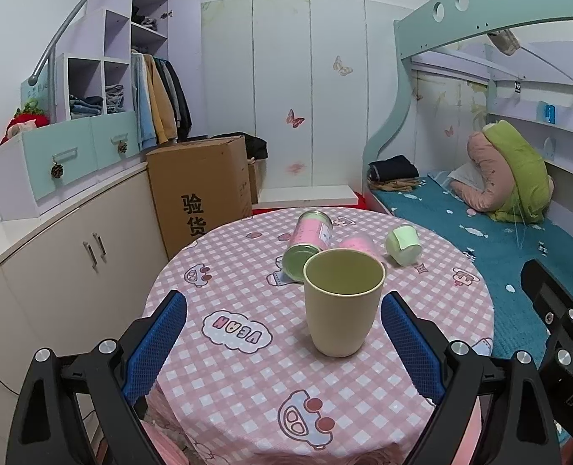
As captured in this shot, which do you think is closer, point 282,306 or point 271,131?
point 282,306

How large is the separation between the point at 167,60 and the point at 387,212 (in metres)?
1.673

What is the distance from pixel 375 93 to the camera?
156.4 centimetres

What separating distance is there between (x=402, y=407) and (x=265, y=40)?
1.913 m

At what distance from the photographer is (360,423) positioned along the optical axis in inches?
7.37

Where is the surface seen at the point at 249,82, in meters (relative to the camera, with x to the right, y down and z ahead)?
(-0.247, -1.015, 1.542)

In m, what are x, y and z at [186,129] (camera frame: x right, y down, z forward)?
(-0.660, -0.672, 1.533)

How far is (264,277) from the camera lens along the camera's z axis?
41.3 centimetres

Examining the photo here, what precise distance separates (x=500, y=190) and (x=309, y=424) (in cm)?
152.5

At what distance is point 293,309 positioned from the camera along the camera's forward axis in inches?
13.54

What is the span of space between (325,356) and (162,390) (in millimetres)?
187

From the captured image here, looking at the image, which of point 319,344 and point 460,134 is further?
point 460,134

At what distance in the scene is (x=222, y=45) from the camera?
1.409 meters

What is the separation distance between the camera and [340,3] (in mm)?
1256

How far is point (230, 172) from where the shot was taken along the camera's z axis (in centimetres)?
111.7

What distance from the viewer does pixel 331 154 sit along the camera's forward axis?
1.774 meters

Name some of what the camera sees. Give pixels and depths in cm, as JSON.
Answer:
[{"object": "bench", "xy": [241, 377], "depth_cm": 24.7}, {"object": "green cup", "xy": [403, 244], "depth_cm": 38.8}, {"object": "pink can", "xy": [308, 242], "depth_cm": 37.7}]

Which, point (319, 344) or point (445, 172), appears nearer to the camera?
point (319, 344)
